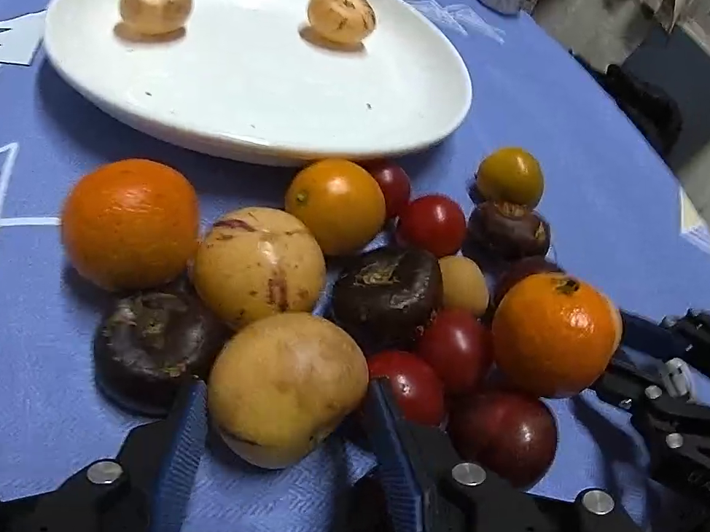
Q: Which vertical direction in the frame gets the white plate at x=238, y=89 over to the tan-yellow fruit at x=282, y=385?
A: Down.
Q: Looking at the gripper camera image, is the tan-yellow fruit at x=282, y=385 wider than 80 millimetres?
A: No.
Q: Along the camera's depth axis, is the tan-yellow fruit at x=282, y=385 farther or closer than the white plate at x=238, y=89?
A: Closer.
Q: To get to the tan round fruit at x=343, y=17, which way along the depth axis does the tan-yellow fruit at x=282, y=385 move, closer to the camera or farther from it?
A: Farther.
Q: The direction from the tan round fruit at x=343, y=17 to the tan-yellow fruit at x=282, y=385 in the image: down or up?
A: Down.
